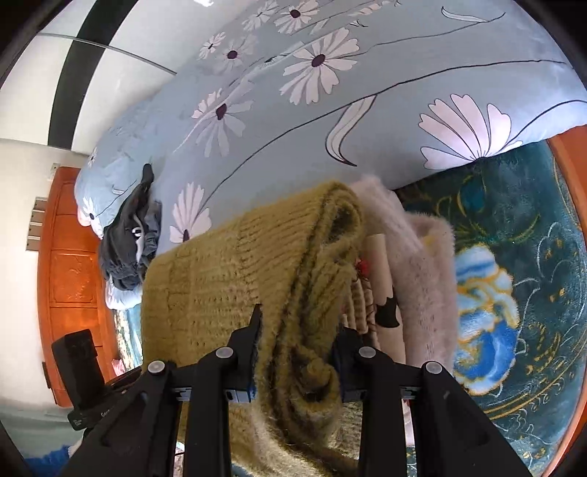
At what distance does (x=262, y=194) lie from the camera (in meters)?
0.277

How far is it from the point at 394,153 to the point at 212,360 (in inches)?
8.29

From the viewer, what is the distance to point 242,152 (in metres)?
0.317

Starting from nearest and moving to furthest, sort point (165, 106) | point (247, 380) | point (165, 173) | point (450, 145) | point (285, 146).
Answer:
point (247, 380) → point (450, 145) → point (285, 146) → point (165, 173) → point (165, 106)

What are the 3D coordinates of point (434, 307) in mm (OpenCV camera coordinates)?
(91, 36, 122)

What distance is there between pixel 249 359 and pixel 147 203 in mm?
686

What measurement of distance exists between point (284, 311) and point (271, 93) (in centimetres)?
34.3

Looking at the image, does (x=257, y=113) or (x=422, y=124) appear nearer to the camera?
(x=422, y=124)

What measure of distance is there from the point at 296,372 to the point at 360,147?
20.2 cm

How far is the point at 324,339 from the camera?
3.31 inches

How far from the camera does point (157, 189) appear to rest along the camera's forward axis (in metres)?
0.554

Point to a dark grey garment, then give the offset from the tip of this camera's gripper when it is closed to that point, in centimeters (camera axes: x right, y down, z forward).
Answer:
(132,242), offset (-44.0, -6.1, 37.2)

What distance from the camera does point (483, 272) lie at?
6.51 inches

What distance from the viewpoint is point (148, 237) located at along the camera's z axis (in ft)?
1.655

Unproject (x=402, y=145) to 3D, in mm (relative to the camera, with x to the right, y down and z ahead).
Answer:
(101, -98, 175)

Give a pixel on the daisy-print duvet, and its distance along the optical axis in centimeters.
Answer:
(367, 73), 19.4 centimeters

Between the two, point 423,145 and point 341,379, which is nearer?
point 341,379

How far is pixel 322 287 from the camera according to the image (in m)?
0.088

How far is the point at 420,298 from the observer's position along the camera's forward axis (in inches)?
4.88
